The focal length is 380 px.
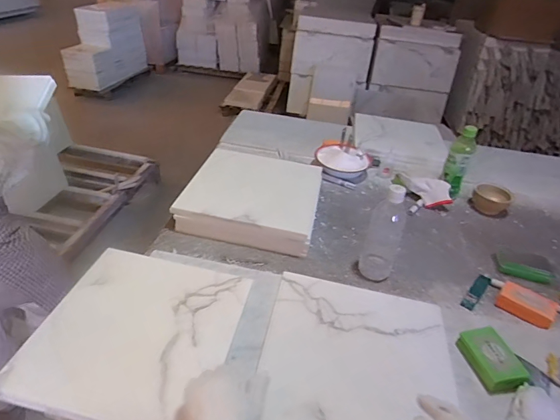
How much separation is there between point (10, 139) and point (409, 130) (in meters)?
1.175

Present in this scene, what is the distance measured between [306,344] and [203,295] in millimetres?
200

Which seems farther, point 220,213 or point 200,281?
point 220,213

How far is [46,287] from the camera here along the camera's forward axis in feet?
3.202

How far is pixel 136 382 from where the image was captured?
54.4 centimetres

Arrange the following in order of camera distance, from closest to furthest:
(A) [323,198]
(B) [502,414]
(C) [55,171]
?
(B) [502,414] < (A) [323,198] < (C) [55,171]

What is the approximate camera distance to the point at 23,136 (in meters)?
0.797

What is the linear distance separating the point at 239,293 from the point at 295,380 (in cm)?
18.5

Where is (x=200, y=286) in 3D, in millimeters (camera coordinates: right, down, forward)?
(-147, 141, 693)

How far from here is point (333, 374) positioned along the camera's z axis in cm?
59.8

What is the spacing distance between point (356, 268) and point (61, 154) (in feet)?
7.505

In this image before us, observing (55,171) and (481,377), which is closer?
(481,377)

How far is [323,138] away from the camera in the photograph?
1231 millimetres

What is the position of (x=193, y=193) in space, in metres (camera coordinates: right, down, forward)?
(-0.199, -0.038, 0.868)

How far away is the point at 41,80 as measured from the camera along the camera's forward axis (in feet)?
3.085

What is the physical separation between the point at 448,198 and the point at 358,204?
23.7cm

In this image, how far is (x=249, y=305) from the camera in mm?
685

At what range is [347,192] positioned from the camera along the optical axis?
41.98 inches

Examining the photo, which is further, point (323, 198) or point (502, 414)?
point (323, 198)

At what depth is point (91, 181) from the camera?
7.563 feet

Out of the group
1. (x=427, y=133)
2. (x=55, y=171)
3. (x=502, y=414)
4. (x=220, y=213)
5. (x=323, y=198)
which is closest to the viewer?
(x=502, y=414)

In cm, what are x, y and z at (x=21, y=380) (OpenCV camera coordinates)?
(-36.6, 24.2, 52.3)

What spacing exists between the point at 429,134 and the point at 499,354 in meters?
0.871
